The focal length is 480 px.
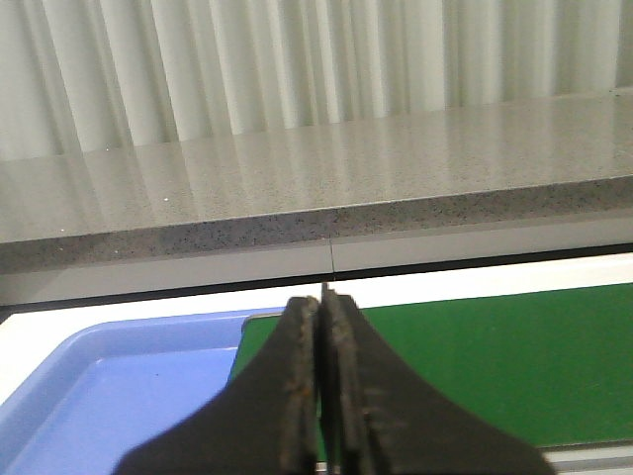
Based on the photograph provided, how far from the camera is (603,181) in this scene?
1.751 ft

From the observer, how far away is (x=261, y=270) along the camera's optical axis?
596 mm

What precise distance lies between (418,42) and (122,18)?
24.36 inches

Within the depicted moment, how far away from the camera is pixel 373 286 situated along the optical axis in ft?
1.850

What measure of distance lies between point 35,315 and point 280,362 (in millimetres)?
630

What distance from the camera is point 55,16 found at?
1013 mm

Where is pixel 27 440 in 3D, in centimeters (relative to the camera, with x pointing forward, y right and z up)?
(38.8, -23.1, -17.9)

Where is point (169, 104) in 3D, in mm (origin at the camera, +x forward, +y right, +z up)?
(1090, -331, 249)

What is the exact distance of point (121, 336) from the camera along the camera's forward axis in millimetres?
486

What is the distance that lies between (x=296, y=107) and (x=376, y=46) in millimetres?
212

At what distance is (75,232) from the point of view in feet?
1.944

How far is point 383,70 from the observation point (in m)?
1.035

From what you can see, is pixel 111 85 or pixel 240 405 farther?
pixel 111 85

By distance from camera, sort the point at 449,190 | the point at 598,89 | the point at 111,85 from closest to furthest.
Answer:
the point at 449,190 → the point at 598,89 → the point at 111,85

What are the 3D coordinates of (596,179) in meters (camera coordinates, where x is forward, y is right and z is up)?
(0.533, 0.305, 0.039)

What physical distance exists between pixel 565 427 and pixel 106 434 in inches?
13.09

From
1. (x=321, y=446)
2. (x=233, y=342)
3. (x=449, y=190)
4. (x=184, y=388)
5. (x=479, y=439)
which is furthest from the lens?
(x=449, y=190)

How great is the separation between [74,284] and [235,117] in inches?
22.33

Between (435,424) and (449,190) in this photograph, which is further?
(449,190)

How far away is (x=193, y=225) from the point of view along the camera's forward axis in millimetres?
571

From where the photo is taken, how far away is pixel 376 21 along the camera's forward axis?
1.002 m

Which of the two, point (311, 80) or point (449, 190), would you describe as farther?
point (311, 80)

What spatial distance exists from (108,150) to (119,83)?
0.156 m
